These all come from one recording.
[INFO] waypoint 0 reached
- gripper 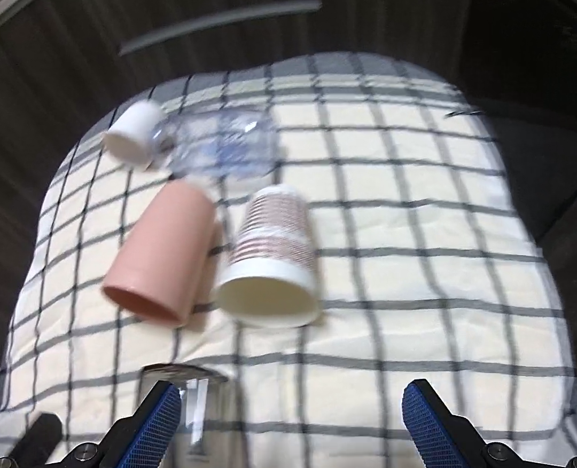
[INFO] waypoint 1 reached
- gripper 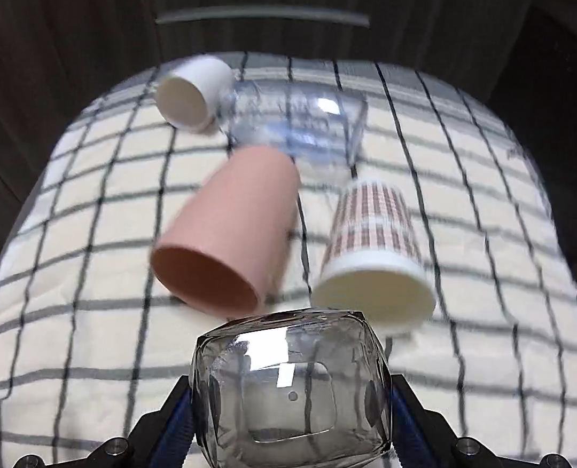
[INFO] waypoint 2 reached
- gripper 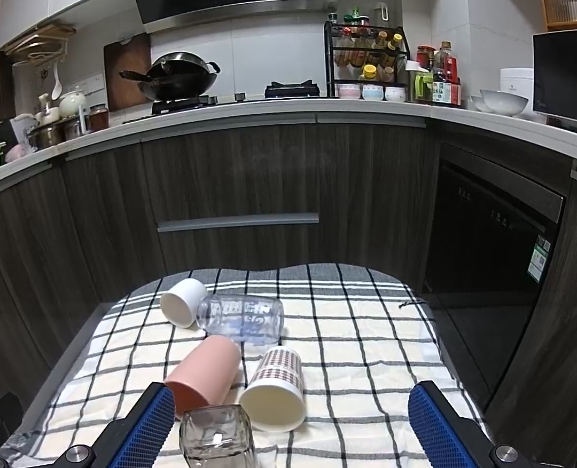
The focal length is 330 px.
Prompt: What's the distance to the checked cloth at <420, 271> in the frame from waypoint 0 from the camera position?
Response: 250 mm

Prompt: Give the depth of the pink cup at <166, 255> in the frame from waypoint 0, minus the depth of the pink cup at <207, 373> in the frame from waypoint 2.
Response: -110 mm

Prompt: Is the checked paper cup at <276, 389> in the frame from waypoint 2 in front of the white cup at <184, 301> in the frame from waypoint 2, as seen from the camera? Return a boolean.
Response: true

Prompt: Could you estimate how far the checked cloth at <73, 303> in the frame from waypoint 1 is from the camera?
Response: 208 mm

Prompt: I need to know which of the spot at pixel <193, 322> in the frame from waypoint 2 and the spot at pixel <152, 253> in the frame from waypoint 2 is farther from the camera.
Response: the spot at pixel <152, 253> in the frame from waypoint 2

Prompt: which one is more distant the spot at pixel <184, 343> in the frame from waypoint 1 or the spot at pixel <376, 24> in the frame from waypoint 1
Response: the spot at pixel <376, 24> in the frame from waypoint 1

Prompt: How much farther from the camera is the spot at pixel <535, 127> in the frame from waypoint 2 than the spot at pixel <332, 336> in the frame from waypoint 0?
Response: 215 mm

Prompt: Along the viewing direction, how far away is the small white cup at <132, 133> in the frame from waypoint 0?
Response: 314 mm

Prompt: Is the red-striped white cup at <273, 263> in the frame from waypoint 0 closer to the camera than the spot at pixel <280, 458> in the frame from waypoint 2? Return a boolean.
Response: true

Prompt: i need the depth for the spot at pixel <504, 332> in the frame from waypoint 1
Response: 207 mm

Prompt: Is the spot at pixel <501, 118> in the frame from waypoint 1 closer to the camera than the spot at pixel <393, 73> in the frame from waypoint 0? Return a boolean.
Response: false

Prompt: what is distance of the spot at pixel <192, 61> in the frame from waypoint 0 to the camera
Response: 870 mm

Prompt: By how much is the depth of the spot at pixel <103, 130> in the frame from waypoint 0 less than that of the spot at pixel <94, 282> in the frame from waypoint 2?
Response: 812 mm

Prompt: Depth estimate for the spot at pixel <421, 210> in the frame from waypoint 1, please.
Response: 271 mm

